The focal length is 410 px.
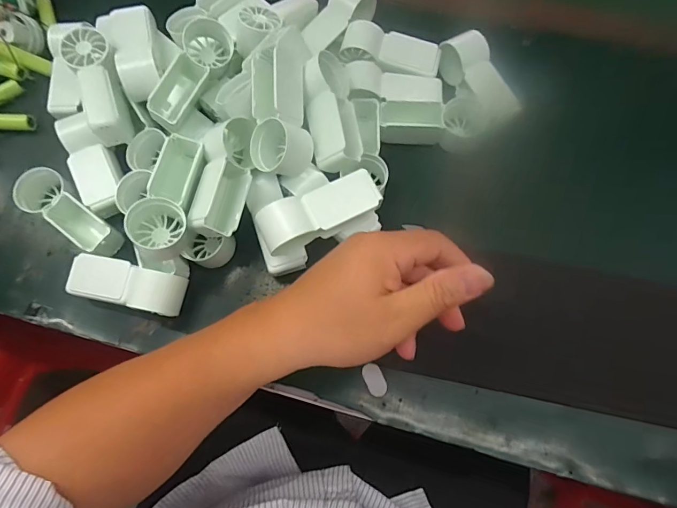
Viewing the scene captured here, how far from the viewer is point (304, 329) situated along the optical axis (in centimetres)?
22.4

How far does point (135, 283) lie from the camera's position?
1.037 ft

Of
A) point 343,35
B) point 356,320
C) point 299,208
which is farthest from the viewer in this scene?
point 343,35

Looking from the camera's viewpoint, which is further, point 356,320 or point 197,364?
point 197,364

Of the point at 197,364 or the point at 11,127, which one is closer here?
the point at 197,364

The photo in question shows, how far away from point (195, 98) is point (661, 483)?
0.479 metres

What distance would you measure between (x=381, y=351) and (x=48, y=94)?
14.93 inches

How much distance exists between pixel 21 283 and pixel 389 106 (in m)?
0.352

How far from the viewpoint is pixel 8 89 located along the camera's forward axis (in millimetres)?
391

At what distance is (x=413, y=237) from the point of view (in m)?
0.246

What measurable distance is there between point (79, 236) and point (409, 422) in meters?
0.325

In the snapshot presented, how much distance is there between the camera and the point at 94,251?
1.081ft

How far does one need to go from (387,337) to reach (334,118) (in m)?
0.179

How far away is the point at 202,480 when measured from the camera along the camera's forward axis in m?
0.429

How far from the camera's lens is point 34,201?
14.12 inches

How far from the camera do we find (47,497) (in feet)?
0.761

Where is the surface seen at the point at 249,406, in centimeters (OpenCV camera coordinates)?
(-12.9, 22.1, 59.5)

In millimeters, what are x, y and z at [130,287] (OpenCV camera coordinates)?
(-160, 26, 315)

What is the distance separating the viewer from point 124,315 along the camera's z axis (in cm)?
34.4

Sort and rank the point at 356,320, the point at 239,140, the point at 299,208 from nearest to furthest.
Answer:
the point at 356,320 → the point at 299,208 → the point at 239,140

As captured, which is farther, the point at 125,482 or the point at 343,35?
the point at 343,35

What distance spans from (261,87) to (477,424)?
1.011 feet

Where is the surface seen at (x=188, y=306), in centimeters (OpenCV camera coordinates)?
(-12.7, 4.5, 34.8)
